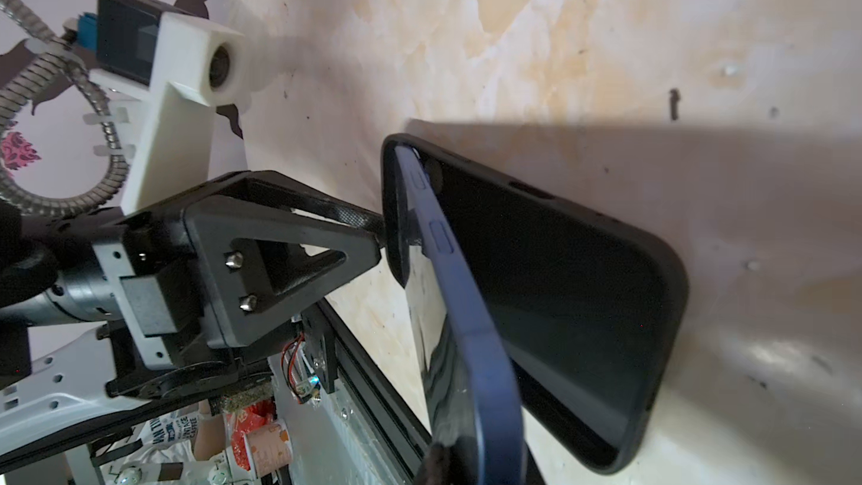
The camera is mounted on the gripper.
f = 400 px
Query: If the two vertical halves of the frame changed places, would the part of the black phone case at (564, 425) be found to the right of the centre line?
Result: No.
Query: If a pan meant to centre the black phone case at (564, 425) went the right way but far too far, which edge of the view would the black phone case at (564, 425) drift toward, left or right?
Result: Left.
